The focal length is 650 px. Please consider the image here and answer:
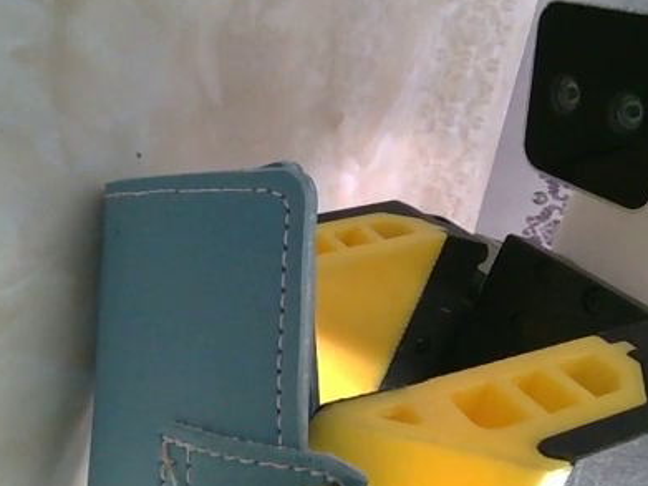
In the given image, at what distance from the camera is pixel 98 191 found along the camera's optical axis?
141mm

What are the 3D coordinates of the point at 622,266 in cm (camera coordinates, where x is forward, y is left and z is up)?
(16.2, -7.6, -0.6)

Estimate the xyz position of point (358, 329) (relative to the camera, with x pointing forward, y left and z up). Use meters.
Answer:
(0.164, -0.009, -0.022)

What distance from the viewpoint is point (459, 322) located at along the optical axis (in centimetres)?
18.1

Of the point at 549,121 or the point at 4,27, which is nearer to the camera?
the point at 4,27

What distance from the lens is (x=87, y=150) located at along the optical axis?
0.135 m

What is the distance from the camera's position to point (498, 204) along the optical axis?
0.668 m

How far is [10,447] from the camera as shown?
0.136 m

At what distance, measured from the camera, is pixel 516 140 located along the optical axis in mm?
658

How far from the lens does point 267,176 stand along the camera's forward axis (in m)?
0.103

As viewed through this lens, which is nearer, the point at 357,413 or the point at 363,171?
the point at 357,413

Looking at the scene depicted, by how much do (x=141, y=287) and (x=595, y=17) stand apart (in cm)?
11.1

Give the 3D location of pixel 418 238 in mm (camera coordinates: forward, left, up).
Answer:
(165, -24, 1)

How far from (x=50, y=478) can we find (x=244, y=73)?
0.372 feet

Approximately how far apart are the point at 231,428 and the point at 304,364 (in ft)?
0.063

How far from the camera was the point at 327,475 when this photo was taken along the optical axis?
9.2 centimetres

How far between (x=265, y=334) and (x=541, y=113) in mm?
95

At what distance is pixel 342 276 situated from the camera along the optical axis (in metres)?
0.155

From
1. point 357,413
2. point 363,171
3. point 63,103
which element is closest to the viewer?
point 357,413

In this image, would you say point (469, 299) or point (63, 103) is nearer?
point (63, 103)

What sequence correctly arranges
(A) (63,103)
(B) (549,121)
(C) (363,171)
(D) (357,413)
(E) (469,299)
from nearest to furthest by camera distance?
1. (D) (357,413)
2. (A) (63,103)
3. (B) (549,121)
4. (E) (469,299)
5. (C) (363,171)

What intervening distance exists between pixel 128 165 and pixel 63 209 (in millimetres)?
20

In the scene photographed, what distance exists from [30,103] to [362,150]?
0.173m
